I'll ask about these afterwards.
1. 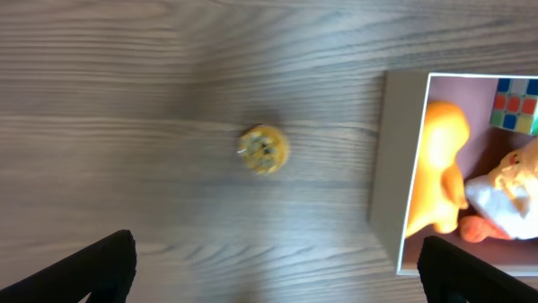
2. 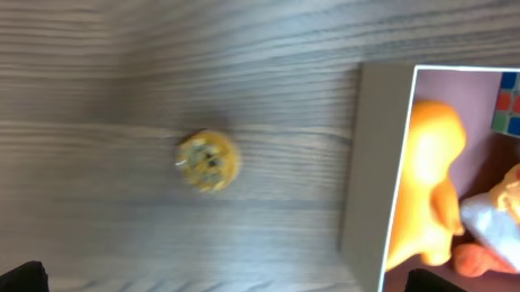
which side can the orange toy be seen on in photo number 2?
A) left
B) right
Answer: B)
